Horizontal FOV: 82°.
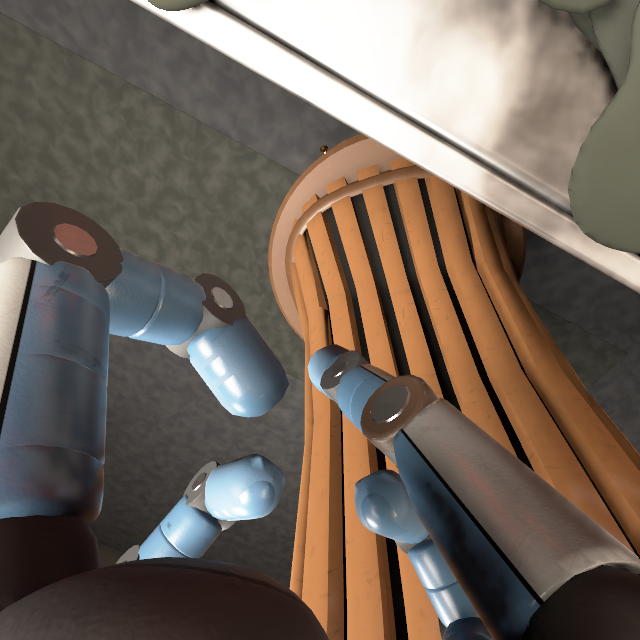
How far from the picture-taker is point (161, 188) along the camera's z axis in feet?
3.60

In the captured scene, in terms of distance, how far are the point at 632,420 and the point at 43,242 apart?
177.8cm

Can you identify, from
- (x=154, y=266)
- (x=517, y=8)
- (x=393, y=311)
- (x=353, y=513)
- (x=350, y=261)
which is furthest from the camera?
(x=350, y=261)

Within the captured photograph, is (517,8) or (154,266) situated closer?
(154,266)

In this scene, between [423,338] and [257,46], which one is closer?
[257,46]

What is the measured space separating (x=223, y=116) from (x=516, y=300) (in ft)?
2.91

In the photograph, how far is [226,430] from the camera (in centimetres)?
153.3

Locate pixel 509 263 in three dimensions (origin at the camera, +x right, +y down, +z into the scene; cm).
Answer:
(33.1, -9.9, 64.3)

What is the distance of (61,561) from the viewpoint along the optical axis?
4.7 centimetres

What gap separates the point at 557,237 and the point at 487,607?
0.26 m

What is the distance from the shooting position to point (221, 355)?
0.347 feet

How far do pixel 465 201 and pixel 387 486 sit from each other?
68.4 cm

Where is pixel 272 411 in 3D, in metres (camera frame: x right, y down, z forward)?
(-0.189, 0.364, 1.464)

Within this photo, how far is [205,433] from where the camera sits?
155.2cm

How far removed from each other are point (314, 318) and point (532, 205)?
0.45 meters

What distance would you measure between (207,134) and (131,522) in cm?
189.6

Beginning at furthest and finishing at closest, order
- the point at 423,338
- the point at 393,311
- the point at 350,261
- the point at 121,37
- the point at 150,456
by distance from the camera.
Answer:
the point at 150,456, the point at 121,37, the point at 350,261, the point at 393,311, the point at 423,338

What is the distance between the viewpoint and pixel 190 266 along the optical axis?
120.5 cm

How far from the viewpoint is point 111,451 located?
5.425 ft

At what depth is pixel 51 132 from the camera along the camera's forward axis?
105.2 cm

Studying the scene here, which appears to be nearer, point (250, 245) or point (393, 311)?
point (393, 311)

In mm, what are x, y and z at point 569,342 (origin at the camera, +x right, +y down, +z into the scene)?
(823, 74, 1213)

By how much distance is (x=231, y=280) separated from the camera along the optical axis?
1215 mm
